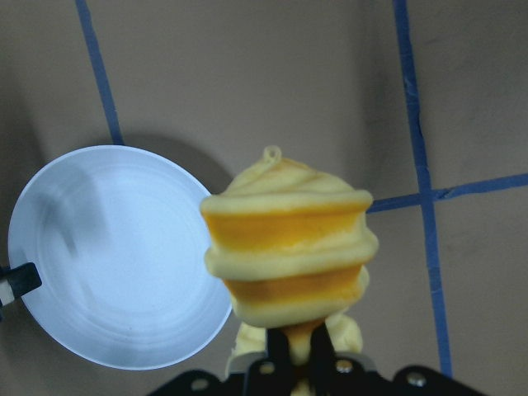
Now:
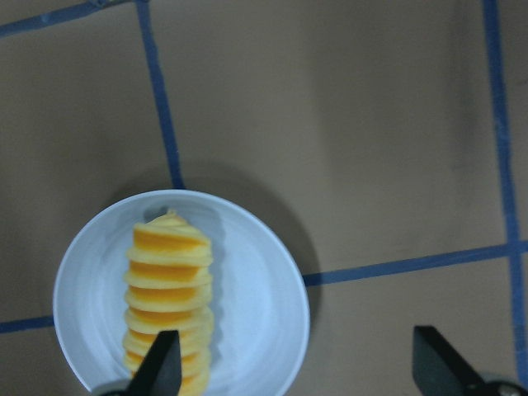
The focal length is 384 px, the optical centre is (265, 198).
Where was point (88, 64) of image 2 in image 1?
[28, 28]
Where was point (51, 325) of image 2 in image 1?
hidden
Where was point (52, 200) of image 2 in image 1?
[3, 158]
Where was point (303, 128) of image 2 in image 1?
[230, 87]
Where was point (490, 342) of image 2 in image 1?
[406, 283]
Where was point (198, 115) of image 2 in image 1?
[133, 75]
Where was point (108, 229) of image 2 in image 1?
[53, 184]
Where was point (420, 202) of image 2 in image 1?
[339, 155]
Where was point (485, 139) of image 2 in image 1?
[398, 95]
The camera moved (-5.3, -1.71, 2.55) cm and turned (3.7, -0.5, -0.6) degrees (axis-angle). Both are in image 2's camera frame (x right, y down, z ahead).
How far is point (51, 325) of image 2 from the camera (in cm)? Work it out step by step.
In image 1: hidden, so can't triangulate
Estimated depth ≈ 33.4 cm
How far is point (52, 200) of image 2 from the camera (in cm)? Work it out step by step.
In image 1: (3, 158)
Lens distortion: small
With the camera's turn undone = (3, 158) rotated by (-3.7, 0.5, 0.6) degrees = (9, 180)
Disparity in x = 9 - 52 = -43 px
Pixels from centre = 9 - 265 = -256 px
Depth = (focal length × move right - pixels from centre × move ahead) / disparity = (384 × (-5.3) - (-256) × 2.55) / (-43) = (-2035.2 - (-652.8)) / (-43) = -1382.4 / (-43) = 32.1 cm
